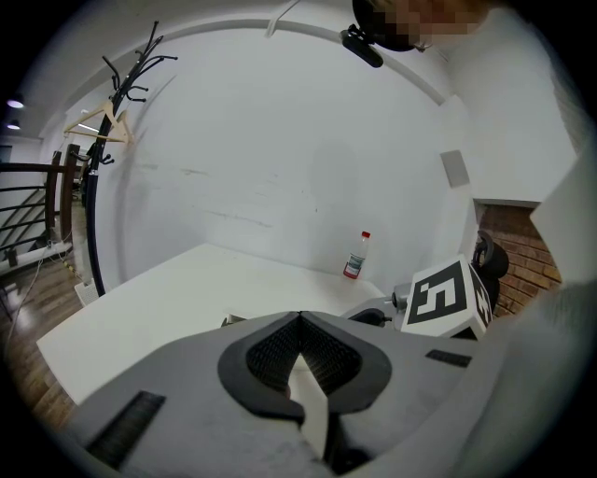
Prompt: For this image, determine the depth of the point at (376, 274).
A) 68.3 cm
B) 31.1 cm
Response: A

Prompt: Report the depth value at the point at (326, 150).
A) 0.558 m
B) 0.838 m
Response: A

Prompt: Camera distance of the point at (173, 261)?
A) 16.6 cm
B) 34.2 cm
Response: B

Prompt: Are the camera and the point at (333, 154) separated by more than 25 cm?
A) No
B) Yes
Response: B

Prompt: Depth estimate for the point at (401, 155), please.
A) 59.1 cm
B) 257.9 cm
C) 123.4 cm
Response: A

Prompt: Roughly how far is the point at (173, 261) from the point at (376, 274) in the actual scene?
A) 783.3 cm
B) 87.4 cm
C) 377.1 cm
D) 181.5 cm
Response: B

